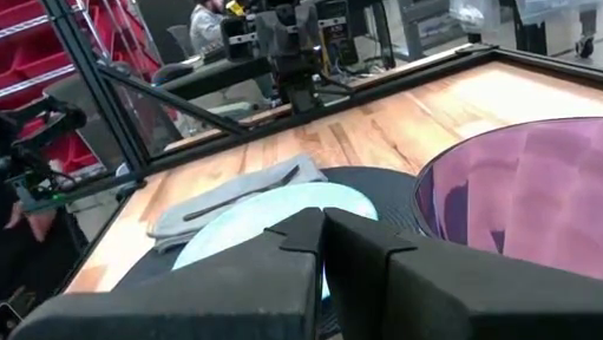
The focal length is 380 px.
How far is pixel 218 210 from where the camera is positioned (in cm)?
53.5

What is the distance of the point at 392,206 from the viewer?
42.5 centimetres

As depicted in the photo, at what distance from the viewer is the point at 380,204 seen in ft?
1.42

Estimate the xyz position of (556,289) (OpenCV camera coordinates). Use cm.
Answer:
(3.1, 1.5, 4.8)

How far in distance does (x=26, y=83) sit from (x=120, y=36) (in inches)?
29.68

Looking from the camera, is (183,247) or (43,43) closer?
(183,247)

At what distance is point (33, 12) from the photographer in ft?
8.54

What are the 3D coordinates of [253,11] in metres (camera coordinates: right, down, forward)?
(-0.077, -0.253, 0.608)

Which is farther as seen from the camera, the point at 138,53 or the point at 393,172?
the point at 138,53

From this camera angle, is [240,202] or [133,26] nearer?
[240,202]

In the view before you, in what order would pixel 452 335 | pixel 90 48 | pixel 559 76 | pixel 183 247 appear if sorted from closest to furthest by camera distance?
pixel 452 335 → pixel 183 247 → pixel 559 76 → pixel 90 48

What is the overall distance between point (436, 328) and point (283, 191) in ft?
1.43

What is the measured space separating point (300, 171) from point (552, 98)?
363 millimetres

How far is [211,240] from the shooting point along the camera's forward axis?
17.59 inches

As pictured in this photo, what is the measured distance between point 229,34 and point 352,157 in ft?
0.82

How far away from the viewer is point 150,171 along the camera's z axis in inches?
30.94

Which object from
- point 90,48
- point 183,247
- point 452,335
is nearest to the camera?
point 452,335

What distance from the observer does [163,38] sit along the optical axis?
9.742 feet

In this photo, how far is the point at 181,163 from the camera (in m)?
0.79

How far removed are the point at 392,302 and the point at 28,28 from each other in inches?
131.55

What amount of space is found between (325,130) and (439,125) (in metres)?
0.20

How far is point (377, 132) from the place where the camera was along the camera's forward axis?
2.032 feet

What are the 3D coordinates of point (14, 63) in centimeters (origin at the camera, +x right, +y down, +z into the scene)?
(-201.1, -74.8, 261.8)
